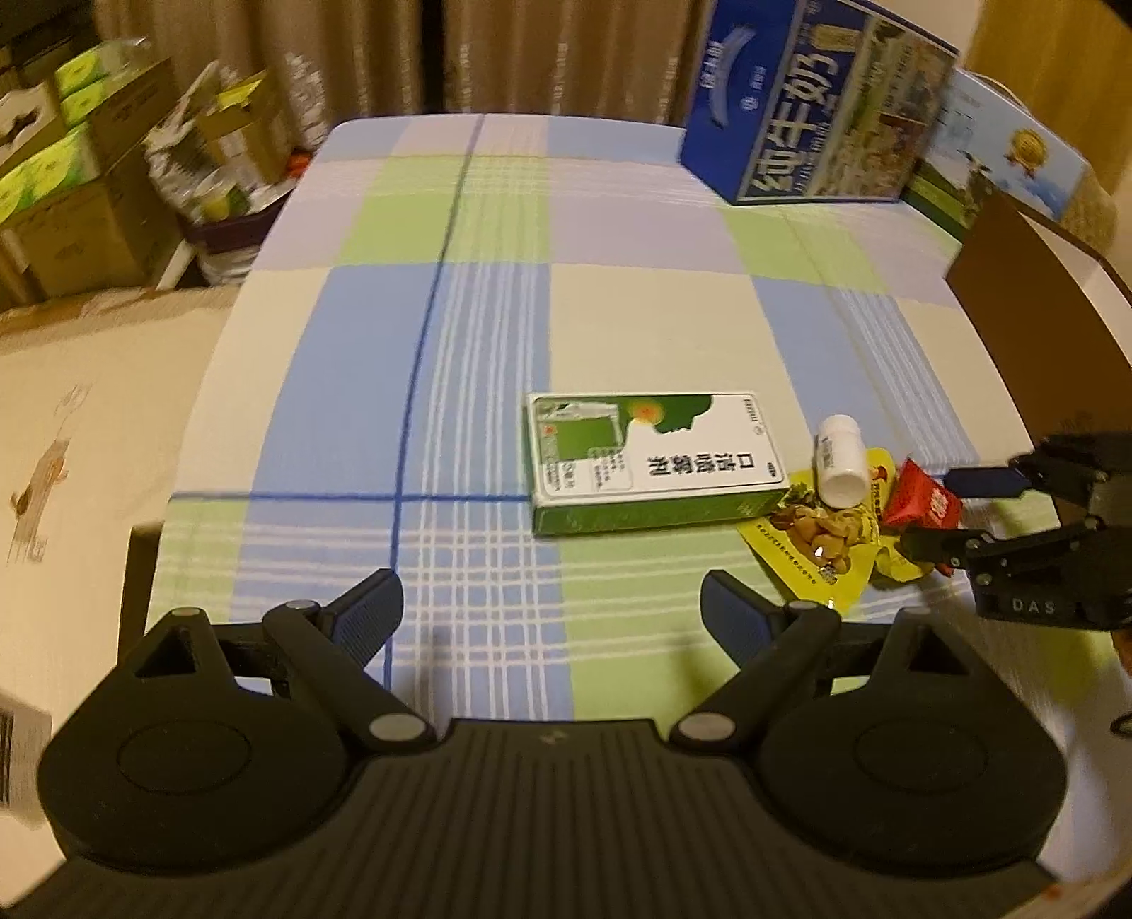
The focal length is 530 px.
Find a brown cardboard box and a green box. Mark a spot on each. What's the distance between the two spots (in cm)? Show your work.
Brown cardboard box: at (245, 132), depth ≈ 67.2 cm
Green box: at (610, 461), depth ≈ 21.8 cm
Difference in the image plane ≈ 77.7 cm
Depth difference = 67.2 − 21.8 = 45.4 cm
Distance = √(difference in the image plane² + depth difference²) = √(77.7² + 45.4²) = 90.0 cm
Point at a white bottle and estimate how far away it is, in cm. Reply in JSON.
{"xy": [842, 464], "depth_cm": 23.0}
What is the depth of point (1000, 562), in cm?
16.2
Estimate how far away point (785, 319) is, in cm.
33.0
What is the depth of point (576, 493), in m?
0.21
